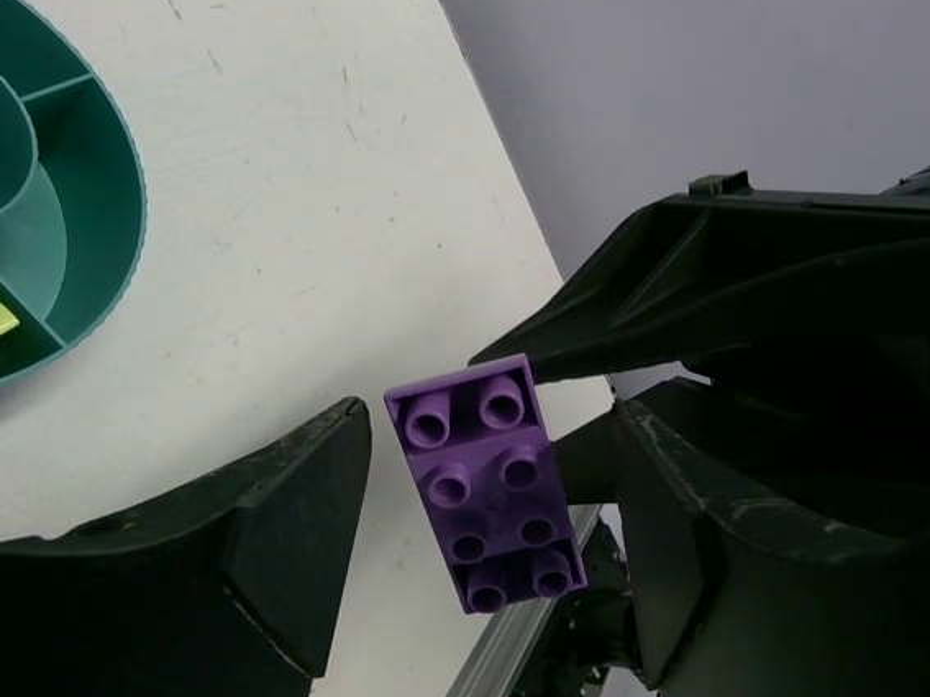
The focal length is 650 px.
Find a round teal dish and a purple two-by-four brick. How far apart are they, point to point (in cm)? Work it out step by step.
Round teal dish: pixel (71, 171), depth ≈ 26.1 cm
Purple two-by-four brick: pixel (471, 433), depth ≈ 14.0 cm
Offset in the image plane ≈ 19.4 cm
Depth offset = 26.1 − 14.0 = 12.1 cm
Straight-line distance = √(offset in the image plane² + depth offset²) = √(19.4² + 12.1²) = 22.9 cm
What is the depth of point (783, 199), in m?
0.166
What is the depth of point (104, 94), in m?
0.237
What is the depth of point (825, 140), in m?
0.564
